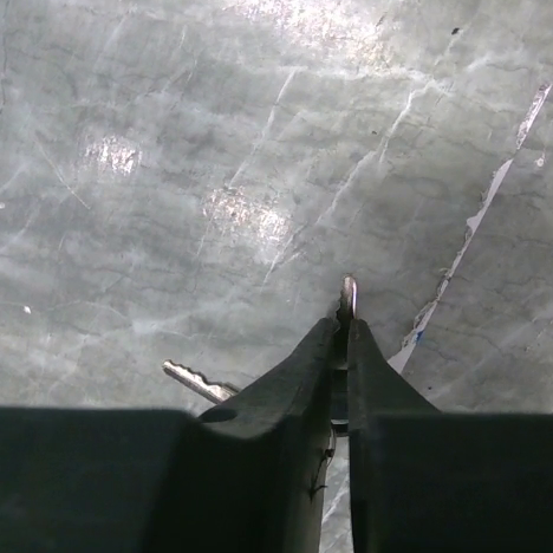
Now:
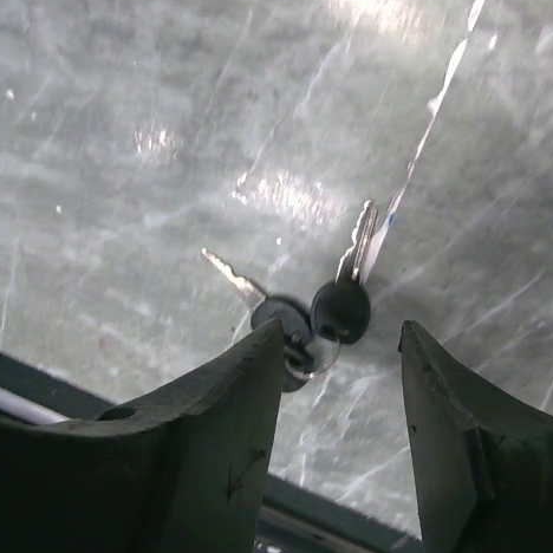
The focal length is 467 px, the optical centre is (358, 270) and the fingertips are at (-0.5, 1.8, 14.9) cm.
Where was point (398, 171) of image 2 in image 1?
[430, 288]
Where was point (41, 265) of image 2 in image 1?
[2, 369]
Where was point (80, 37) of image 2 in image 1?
[66, 124]
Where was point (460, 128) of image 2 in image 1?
[500, 246]
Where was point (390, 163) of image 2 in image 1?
[421, 279]
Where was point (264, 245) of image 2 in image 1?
[274, 358]
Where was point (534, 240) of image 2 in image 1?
out of view
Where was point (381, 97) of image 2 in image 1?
[416, 211]
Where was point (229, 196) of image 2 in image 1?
[237, 305]
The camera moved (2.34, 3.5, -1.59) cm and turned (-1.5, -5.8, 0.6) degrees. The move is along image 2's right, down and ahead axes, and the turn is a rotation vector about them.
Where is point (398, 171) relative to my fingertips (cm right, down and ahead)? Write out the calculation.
In image 1: (430, 288)
Lens distortion: small
Corrected for the turn = (430, 288) rotated by (1.5, 5.8, -0.6) degrees = (479, 275)
Disparity in y = 275 - 171 = 104 px
Pixels from centre = 275 - 270 = 5 px
Depth = (focal length · move down - pixels from centre · move ahead) / disparity = (467 · 3.5 - 5 · (-1.59)) / 104 = (1634.5 - (-7.95)) / 104 = 1642.45 / 104 = 15.8 cm
Right of the camera = (x - centre x) · depth / focal length = (398 - 358) · 15.8 / 467 = 1.4 cm
Down from the camera = (y - centre y) · depth / focal length = (171 - 270) · 15.8 / 467 = -3.3 cm
From the fingertips = (right, down, depth) - fingertips = (1.4, -3.3, 15.8) - (-0.5, 1.8, 14.9) = (1.9, -5.1, 0.9) cm
Between the fingers? no
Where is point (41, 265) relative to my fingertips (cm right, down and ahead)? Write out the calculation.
In image 1: (2, 369)
Lens distortion: small
Corrected for the turn = (2, 369) rotated by (1.5, 5.8, -0.6) degrees = (74, 353)
Disparity in y = 353 - 265 = 88 px
Pixels from centre = 353 - 270 = 83 px
Depth = (focal length · move down - pixels from centre · move ahead) / disparity = (467 · 3.5 - 83 · (-1.59)) / 88 = (1634.5 - (-131.97)) / 88 = 1766.47 / 88 = 20.1 cm
Right of the camera = (x - centre x) · depth / focal length = (41 - 358) · 20.1 / 467 = -13.6 cm
Down from the camera = (y - centre y) · depth / focal length = (265 - 270) · 20.1 / 467 = -0.2 cm
From the fingertips = (right, down, depth) - fingertips = (-13.6, -0.2, 20.1) - (-0.5, 1.8, 14.9) = (-13.1, -2.0, 5.2) cm
Between the fingers? no
